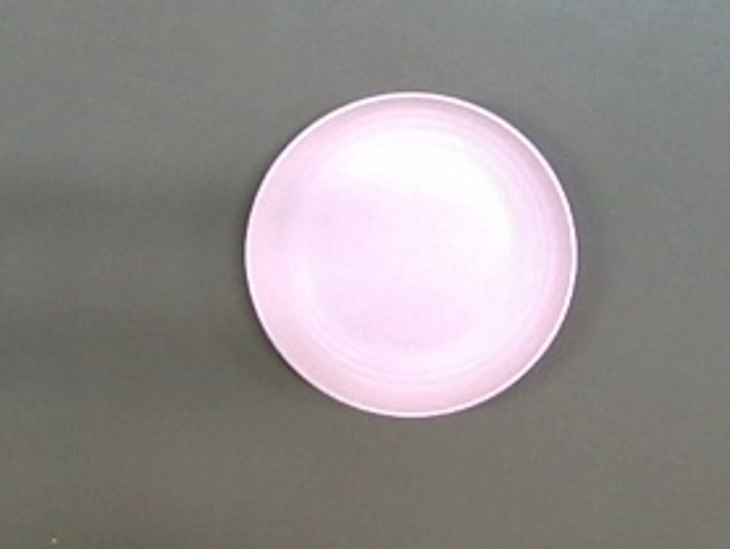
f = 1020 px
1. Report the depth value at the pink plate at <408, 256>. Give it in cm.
It's about 62.3 cm away.
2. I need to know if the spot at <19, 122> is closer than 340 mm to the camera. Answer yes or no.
No
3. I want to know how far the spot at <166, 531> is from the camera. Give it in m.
It's 0.683 m away.
